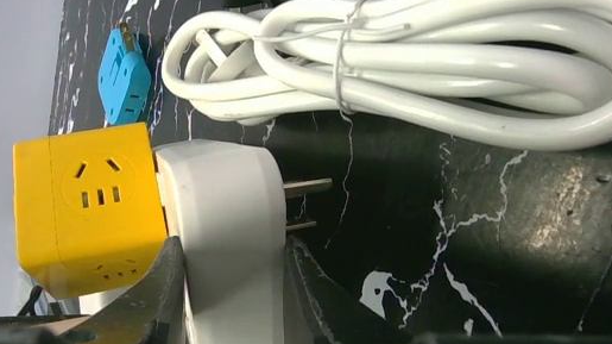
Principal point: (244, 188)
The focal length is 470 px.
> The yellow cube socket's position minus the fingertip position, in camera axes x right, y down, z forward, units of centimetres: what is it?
[-5.8, -0.5, 3.2]
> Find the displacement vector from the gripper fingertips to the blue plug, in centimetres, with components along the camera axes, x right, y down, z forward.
[-8.3, -9.7, 18.2]
